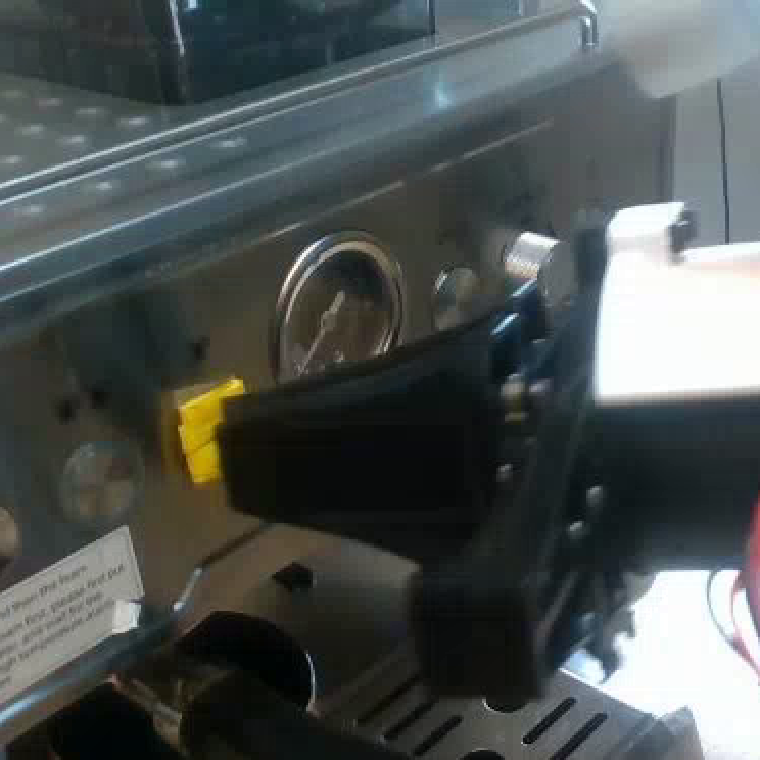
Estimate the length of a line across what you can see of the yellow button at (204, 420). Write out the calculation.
Real size ≈ 2.0 cm
Edges: (190, 473), (215, 384)
Size in the image = √((215 − 190)² + (473 − 384)²) = 92 px
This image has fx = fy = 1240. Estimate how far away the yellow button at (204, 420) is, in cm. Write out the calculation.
Depth = focal length × real size ÷ size in the image = 1240 × 2.0 ÷ 92 = 27.0 cm
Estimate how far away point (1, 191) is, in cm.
24.3
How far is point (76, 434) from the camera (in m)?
0.248
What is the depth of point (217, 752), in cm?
30.9
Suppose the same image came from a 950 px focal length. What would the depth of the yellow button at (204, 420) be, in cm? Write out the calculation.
Depth = focal length × real size ÷ size in the image = 950 × 2.0 ÷ 92 = 20.7 cm
